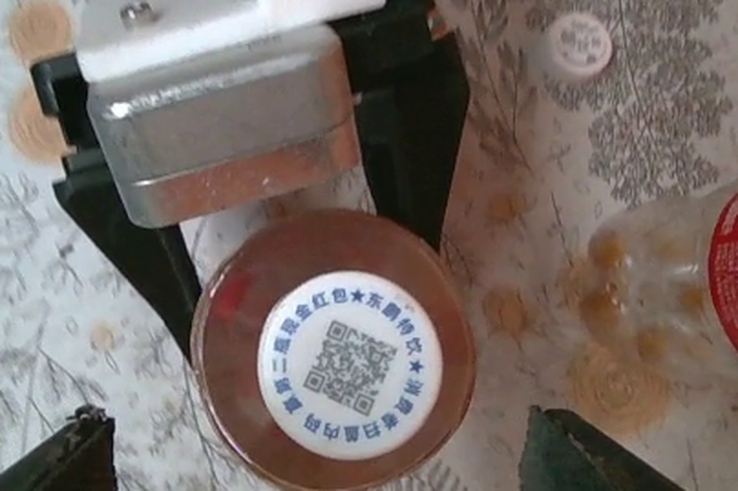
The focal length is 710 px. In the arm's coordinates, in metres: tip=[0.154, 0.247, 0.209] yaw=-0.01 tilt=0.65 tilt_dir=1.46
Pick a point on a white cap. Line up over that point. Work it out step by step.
White cap: pixel (349, 349)
Going straight down, the gripper lands at: (306, 419)
Error right in the image ≈ 0.009 m
Error up in the image ≈ 0.012 m
Image right, in the arm's axes = (cos(yaw), sin(yaw)) = (cos(-0.01), sin(-0.01)) = (1.000, -0.010)
Image up, in the arm's axes = (-sin(yaw), cos(yaw)) = (0.010, 1.000)
Move = error right × image right + error up × image up = 0.009 × (1.000, -0.010) + 0.012 × (0.010, 1.000) = (0.009, 0.012) m
New position = tip + move = (0.154, 0.247) + (0.009, 0.012) = (0.163, 0.259) m
Distance to move = √(0.009² + 0.012²) = 0.015 m
Lined up to begin with (within 0.02 m)? 0.015 < 0.02, so yes
